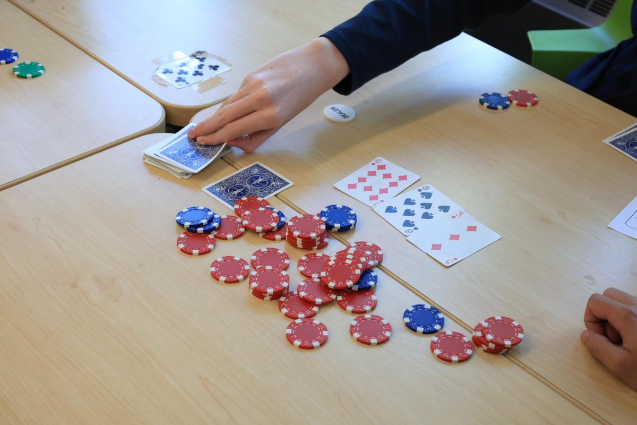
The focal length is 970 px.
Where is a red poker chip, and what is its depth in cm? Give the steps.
Location: (452, 347)
Endpoints: (431, 342), (472, 351)
Apparent size = sqrt((472 - 431)^2 + (351 - 342)^2) = 42 px
Real size ≈ 3.9 cm
Depth = focal length * real size / apparent size = 970 * 3.9 / 42 = 90.1 cm
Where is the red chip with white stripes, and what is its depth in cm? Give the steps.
Location: (270, 258)
Endpoints: (250, 258), (289, 259)
Apparent size = sqrt((289 - 250)^2 + (259 - 258)^2) = 39 px
Real size ≈ 3.9 cm
Depth = focal length * real size / apparent size = 970 * 3.9 / 39 = 97.0 cm
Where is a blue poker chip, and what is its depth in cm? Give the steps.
Location: (423, 319)
Endpoints: (402, 316), (444, 322)
Apparent size = sqrt((444 - 402)^2 + (322 - 316)^2) = 42 px
Real size ≈ 3.9 cm
Depth = focal length * real size / apparent size = 970 * 3.9 / 42 = 90.1 cm
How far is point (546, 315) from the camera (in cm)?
92.7
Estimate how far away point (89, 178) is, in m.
1.041
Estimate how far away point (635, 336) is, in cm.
87.0
